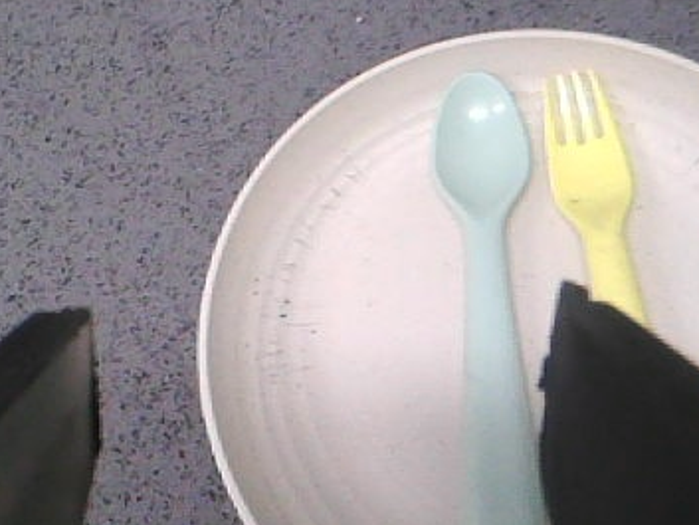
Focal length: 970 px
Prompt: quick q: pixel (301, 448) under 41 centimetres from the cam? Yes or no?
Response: Yes

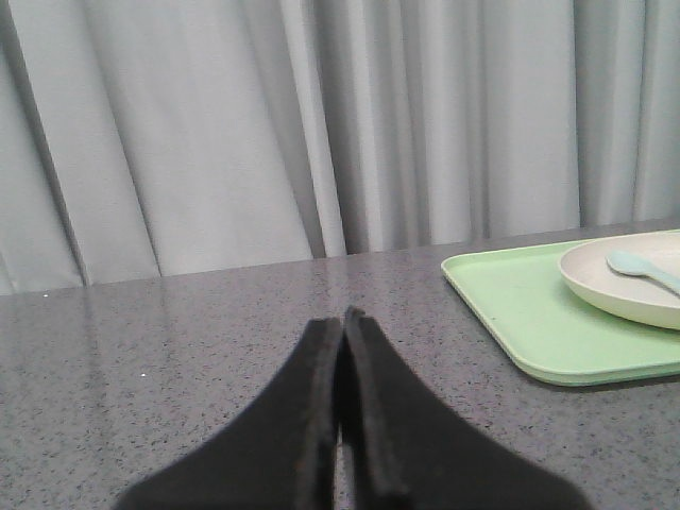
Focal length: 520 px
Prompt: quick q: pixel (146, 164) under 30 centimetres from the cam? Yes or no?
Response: No

